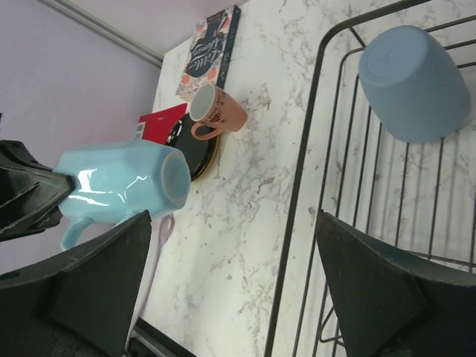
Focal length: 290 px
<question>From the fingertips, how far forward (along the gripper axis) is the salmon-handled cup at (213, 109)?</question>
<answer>It's 30.9 cm.</answer>
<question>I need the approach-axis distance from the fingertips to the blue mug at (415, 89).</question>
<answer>11.6 cm forward.</answer>
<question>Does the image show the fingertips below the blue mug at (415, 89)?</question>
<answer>Yes.</answer>
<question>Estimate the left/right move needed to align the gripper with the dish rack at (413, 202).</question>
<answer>Best guess: 19.1 cm right.</answer>
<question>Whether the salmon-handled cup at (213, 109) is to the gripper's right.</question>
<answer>No</answer>
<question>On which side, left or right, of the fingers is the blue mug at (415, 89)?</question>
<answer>For the blue mug at (415, 89), it's right.</answer>
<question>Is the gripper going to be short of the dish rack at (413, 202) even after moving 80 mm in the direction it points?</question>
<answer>Yes</answer>
